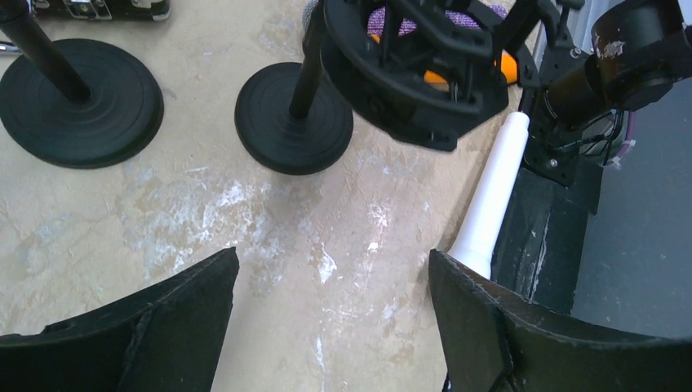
the stand at column 80, row 91 along-axis offset from fingertips:
15.4 centimetres.
sideways alignment to the stand at column 80, row 91:
Left by 19.6 centimetres.
